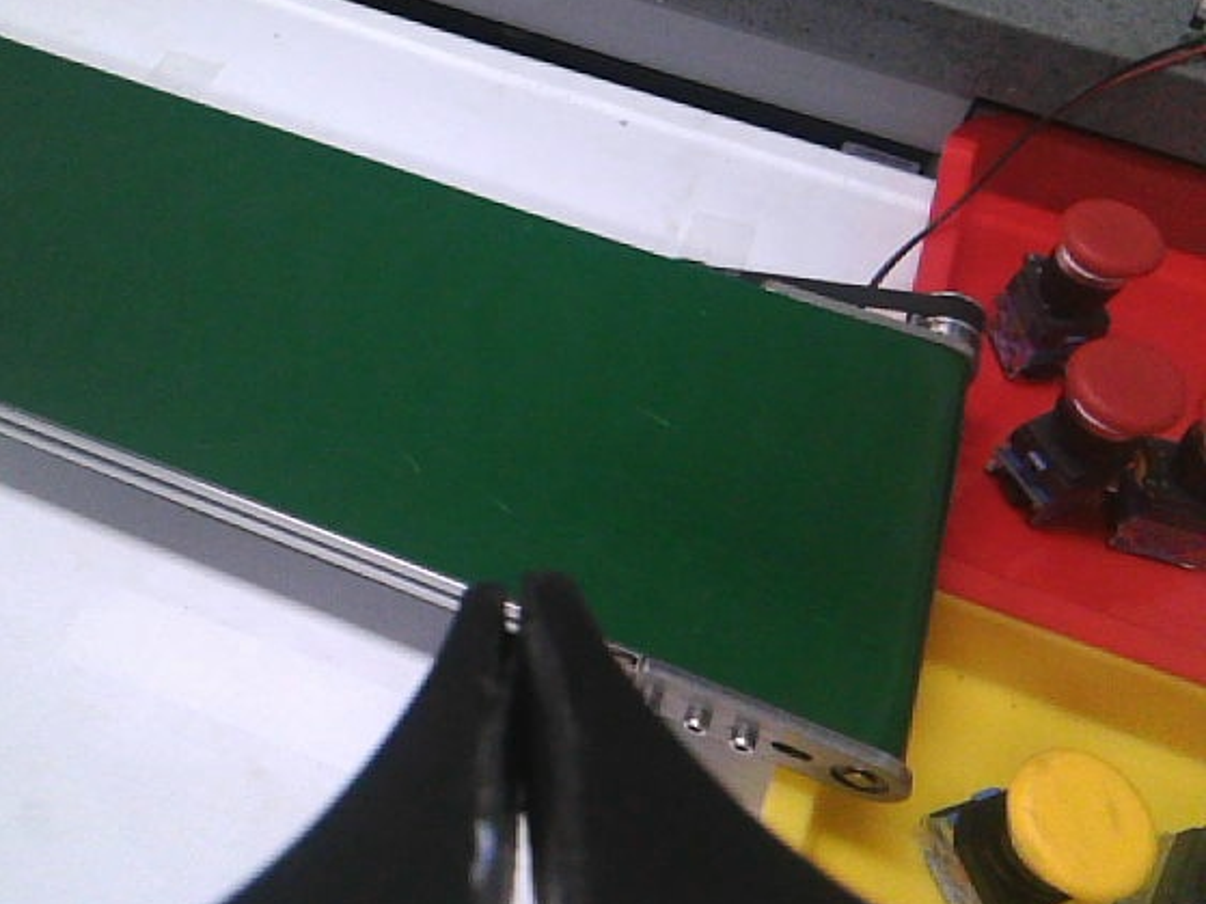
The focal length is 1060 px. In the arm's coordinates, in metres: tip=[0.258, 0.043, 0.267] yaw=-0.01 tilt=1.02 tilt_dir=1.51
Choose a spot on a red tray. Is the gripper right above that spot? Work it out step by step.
Red tray: pixel (1060, 581)
Where the gripper would land: below the picture
Offset right in the picture ≈ 0.218 m
Offset up in the picture ≈ 0.136 m
Picture right, in the arm's axes = (cos(yaw), sin(yaw)) = (cos(-0.01), sin(-0.01)) = (1.000, -0.010)
Picture up, in the arm's axes = (-sin(yaw), cos(yaw)) = (0.010, 1.000)
Move = offset right × picture right + offset up × picture up = 0.218 × (1.000, -0.010) + 0.136 × (0.010, 1.000) = (0.219, 0.134) m
New position = tip + move = (0.258, 0.043) + (0.219, 0.134) = (0.477, 0.177) m
Length of the move = √(0.219² + 0.134²) = 0.257 m
Lined up (within 0.02 m)? 0.257 ≥ 0.02, so no
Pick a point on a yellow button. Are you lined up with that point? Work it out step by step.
Yellow button: pixel (1084, 836)
Where the gripper would land: below the picture
Offset right in the picture ≈ 0.157 m
Offset up in the picture ≈ 0.029 m
Picture right, in the arm's axes = (cos(yaw), sin(yaw)) = (cos(-0.01), sin(-0.01)) = (1.000, -0.010)
Picture up, in the arm's axes = (-sin(yaw), cos(yaw)) = (0.010, 1.000)
Move = offset right × picture right + offset up × picture up = 0.157 × (1.000, -0.010) + 0.029 × (0.010, 1.000) = (0.157, 0.027) m
New position = tip + move = (0.258, 0.043) + (0.157, 0.027) = (0.415, 0.070) m
Length of the move = √(0.157² + 0.027²) = 0.159 m
Lined up (within 0.02 m)? 0.159 ≥ 0.02, so no
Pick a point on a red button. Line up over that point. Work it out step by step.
Red button: pixel (1127, 389)
Where the gripper would land: below the picture
Offset right in the picture ≈ 0.214 m
Offset up in the picture ≈ 0.168 m
Picture right, in the arm's axes = (cos(yaw), sin(yaw)) = (cos(-0.01), sin(-0.01)) = (1.000, -0.010)
Picture up, in the arm's axes = (-sin(yaw), cos(yaw)) = (0.010, 1.000)
Move = offset right × picture right + offset up × picture up = 0.214 × (1.000, -0.010) + 0.168 × (0.010, 1.000) = (0.216, 0.166) m
New position = tip + move = (0.258, 0.043) + (0.216, 0.166) = (0.474, 0.209) m
Length of the move = √(0.216² + 0.166²) = 0.272 m
Lined up to begin with (within 0.02 m)? 0.272 ≥ 0.02, so no
